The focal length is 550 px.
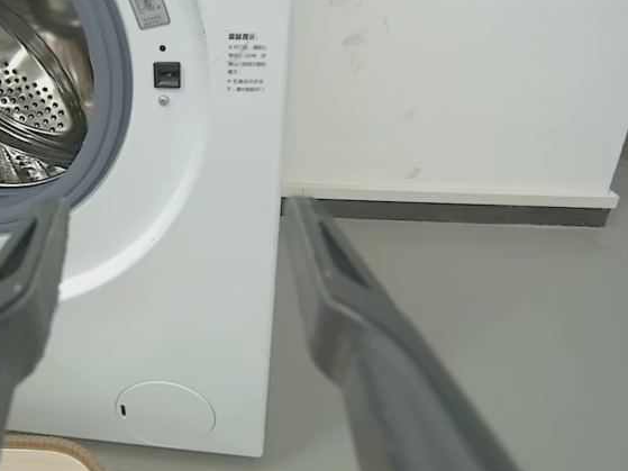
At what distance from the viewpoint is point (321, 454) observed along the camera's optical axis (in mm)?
732

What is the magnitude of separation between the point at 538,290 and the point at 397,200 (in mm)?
278

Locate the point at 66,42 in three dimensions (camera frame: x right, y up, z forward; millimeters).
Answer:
(-362, 289, 753)

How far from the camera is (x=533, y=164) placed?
1156 mm

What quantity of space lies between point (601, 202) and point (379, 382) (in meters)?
1.24

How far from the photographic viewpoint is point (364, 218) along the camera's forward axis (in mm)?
1194

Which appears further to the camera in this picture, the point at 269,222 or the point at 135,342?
the point at 135,342

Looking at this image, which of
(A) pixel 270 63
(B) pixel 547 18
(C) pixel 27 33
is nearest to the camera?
(A) pixel 270 63

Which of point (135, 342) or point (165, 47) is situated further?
point (135, 342)

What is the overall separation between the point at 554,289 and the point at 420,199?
0.26 m

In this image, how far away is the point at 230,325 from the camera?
0.56 m

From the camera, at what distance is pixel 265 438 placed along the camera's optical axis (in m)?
0.74

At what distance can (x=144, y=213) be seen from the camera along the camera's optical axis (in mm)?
501

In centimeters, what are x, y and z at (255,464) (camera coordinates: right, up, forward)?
(-7.3, -27.5, 70.4)

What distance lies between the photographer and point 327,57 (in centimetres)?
100.0

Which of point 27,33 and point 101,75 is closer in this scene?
point 101,75

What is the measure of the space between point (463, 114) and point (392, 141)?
0.13m

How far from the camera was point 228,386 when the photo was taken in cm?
61.0

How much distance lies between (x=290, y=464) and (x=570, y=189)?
784 millimetres

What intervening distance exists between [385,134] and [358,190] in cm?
12.3

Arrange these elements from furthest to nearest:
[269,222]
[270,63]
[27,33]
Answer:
[27,33] → [269,222] → [270,63]

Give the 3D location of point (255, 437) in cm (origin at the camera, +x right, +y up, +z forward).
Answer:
(-6.9, -22.9, 66.1)

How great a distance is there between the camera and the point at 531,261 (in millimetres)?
1125
